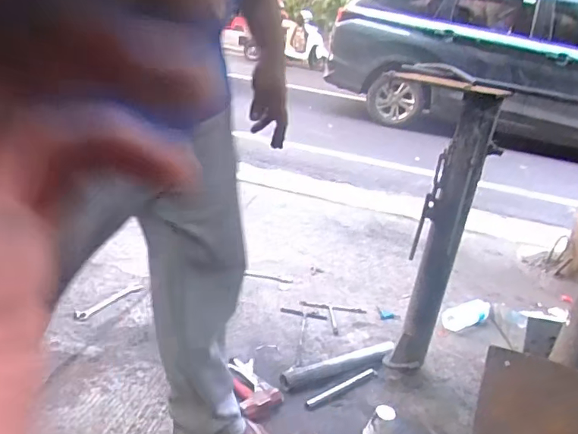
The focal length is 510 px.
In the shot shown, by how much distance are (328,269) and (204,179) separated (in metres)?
1.314

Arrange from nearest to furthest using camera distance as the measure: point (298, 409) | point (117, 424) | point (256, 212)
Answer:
point (117, 424)
point (298, 409)
point (256, 212)

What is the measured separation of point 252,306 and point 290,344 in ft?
0.801

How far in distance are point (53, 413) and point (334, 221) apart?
1.833 m

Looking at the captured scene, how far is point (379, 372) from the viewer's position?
1.531 metres

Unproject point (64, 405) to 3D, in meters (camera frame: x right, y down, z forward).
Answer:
(-0.544, 0.456, 1.228)

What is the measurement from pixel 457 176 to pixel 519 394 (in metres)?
0.605

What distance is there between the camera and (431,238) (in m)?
1.399

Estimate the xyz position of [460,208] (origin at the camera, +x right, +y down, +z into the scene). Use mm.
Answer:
(446, -23, 1323)

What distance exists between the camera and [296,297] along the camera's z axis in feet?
6.307

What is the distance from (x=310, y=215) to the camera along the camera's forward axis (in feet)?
9.235

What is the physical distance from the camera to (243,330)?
168.7 centimetres

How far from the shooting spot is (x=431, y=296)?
1.419m

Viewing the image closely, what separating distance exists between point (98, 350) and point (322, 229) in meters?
1.389

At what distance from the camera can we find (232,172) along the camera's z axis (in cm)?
99.1

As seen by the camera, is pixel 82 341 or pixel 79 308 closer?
pixel 82 341

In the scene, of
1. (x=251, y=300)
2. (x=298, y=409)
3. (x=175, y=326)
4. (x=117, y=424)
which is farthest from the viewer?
(x=251, y=300)

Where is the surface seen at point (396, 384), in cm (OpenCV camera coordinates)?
(32.1, 49.9, 151.5)

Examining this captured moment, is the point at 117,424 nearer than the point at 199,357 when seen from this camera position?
No

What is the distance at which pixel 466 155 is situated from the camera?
1.267m

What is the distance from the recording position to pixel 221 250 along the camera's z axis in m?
1.010

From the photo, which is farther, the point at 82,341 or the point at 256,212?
the point at 256,212

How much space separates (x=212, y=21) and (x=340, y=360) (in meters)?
1.050
